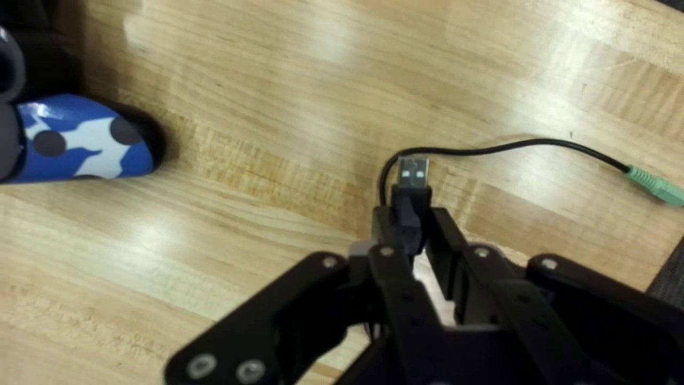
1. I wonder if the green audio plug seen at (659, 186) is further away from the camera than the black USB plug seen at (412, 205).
yes
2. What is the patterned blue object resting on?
It is resting on a wooden surface.
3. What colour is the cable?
The cable is black.
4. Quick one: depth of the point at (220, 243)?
21.8cm
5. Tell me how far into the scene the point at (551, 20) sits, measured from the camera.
18.2cm
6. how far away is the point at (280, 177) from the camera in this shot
20.7cm
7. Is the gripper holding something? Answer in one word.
Yes
